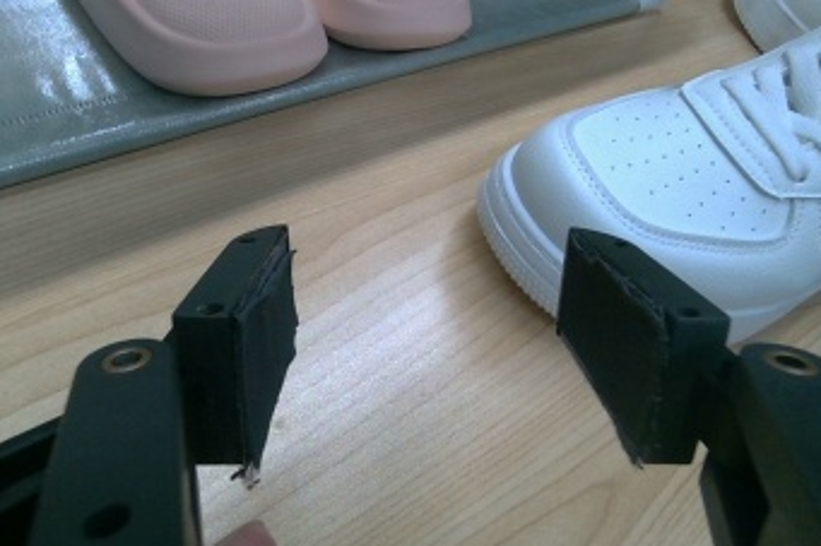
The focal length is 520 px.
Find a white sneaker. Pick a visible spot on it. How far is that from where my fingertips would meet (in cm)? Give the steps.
Where the fingertips would meet: pixel (417, 251), depth ≈ 10.8 cm
White sneaker: pixel (737, 169), depth ≈ 18.4 cm
Forward = object depth − fingertip depth = 18.4 − 10.8 = 7.6 cm
Right of the fingertips ≈ 11.7 cm
Down from the fingertips ≈ -3.3 cm
Distance = √(forward² + right² + down²) = √(7.6² + 11.7² + (-3.3)²) = 14.3 cm
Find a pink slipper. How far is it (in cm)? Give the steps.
Position in the image: (215, 39)
Opposite edges: (109, 40), (326, 40)
Size in pixels = 326 − 109 = 217 px
Physical size ≈ 8.8 cm
Depth = focal length × physical size / size in pixels = 520 × 8.8 / 217 = 21.1 cm
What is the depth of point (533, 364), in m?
0.193
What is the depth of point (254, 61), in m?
0.207
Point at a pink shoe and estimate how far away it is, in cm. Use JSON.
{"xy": [379, 15], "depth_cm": 24.3}
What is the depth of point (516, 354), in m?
0.194
